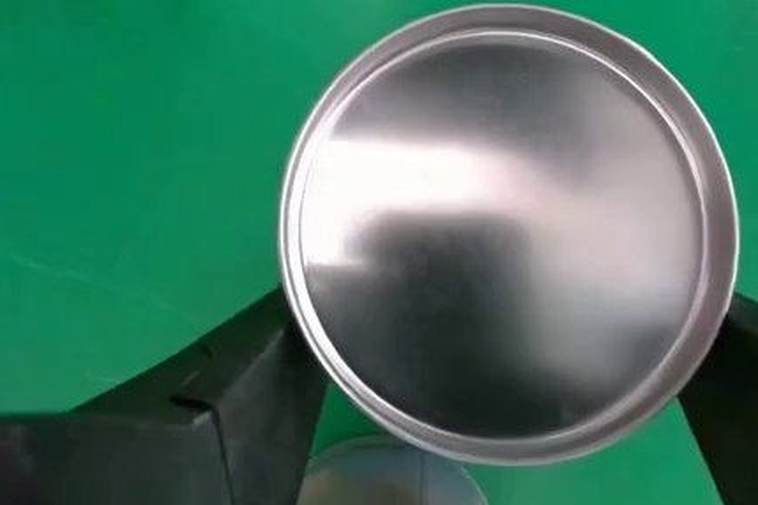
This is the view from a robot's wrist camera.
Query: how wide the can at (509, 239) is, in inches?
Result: 2.5 inches
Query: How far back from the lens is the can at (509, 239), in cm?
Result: 8.1 centimeters
